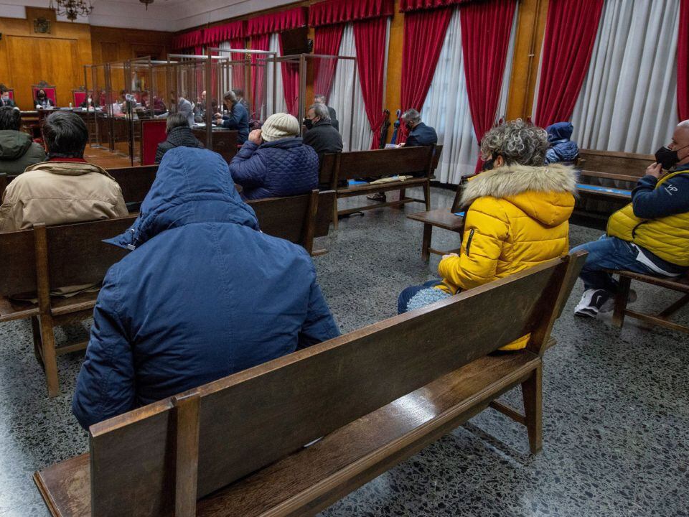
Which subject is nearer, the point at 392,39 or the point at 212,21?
the point at 392,39

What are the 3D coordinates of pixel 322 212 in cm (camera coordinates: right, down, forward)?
(-13, -26, 291)

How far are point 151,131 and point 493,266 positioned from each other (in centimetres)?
533

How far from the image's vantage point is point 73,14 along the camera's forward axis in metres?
9.23

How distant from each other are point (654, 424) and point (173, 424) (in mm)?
2048

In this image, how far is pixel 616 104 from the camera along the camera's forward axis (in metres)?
5.46

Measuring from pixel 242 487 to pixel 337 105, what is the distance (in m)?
8.99

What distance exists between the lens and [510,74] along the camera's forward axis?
6495 millimetres

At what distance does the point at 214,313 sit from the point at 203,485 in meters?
0.33

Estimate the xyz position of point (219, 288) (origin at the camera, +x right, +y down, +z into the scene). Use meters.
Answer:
(-0.23, 0.06, 0.95)

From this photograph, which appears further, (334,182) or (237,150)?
(237,150)

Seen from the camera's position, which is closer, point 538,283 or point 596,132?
point 538,283

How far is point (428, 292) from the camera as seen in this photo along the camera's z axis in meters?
2.07

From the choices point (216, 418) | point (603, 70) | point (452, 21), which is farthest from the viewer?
point (452, 21)

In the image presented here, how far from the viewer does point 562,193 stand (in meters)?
1.84

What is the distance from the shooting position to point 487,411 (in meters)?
2.12

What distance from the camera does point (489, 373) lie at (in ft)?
5.61

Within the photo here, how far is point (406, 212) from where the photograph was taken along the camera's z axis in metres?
5.65

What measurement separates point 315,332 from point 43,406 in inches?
57.0

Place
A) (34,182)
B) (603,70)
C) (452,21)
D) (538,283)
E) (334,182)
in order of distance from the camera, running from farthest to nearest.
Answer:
(452,21), (603,70), (334,182), (34,182), (538,283)

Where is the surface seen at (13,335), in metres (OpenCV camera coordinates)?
(-1.67, 0.39, 2.55)

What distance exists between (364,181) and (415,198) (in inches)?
36.7

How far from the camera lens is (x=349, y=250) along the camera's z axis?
4.18 meters
